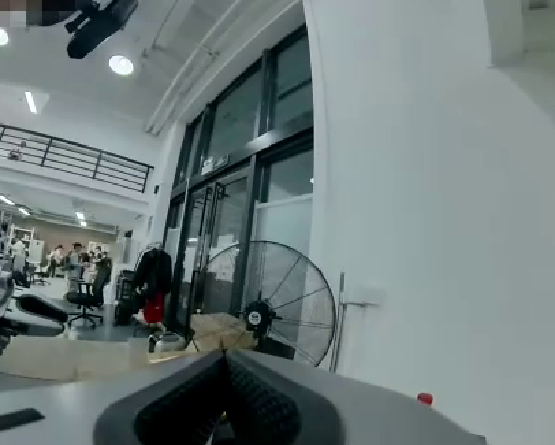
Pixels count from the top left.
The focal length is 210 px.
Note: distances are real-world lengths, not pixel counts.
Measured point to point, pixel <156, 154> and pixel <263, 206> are 15.2 ft apart.
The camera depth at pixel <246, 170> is 7.9 ft.
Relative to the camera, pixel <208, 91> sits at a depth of 11.9 ft.
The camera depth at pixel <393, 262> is 3.1 ft.
